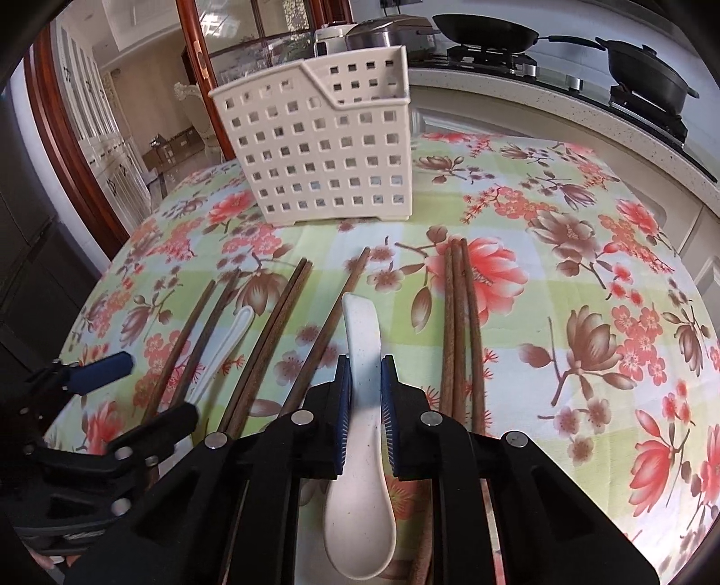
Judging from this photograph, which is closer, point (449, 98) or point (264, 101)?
point (264, 101)

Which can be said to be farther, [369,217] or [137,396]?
[369,217]

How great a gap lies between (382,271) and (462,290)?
5.9 centimetres

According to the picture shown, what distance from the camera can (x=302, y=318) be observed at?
18.6 cm

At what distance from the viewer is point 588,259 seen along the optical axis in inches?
7.06

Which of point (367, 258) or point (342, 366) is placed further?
point (367, 258)

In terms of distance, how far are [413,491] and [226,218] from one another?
0.328m

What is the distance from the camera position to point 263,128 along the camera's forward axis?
17.6 cm

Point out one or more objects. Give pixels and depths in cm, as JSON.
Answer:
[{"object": "table", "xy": [563, 315], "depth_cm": 15.4}, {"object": "white spoon", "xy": [362, 508], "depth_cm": 9.0}, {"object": "caddy", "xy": [324, 147], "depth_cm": 19.0}]

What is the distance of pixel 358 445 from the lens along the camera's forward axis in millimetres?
110

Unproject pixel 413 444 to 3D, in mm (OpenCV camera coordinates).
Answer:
(14, 42, 70)

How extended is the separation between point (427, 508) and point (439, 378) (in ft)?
0.236

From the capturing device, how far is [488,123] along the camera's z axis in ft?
1.477

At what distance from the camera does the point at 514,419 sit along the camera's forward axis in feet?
0.401

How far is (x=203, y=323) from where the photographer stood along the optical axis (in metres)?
0.198

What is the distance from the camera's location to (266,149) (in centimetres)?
19.2

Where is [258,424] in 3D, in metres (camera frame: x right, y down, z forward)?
(-0.060, 0.074, 0.142)

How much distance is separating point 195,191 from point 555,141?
0.613 metres
